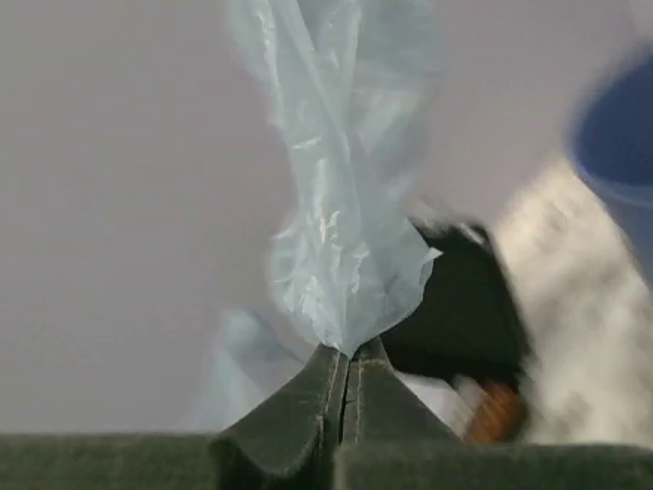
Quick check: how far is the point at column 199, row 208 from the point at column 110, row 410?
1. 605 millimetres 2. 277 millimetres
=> 2. 277 millimetres
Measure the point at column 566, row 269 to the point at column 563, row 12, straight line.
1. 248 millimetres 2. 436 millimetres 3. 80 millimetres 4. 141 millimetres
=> 2. 436 millimetres
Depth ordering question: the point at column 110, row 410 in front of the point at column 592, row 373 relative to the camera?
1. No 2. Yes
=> 1. No
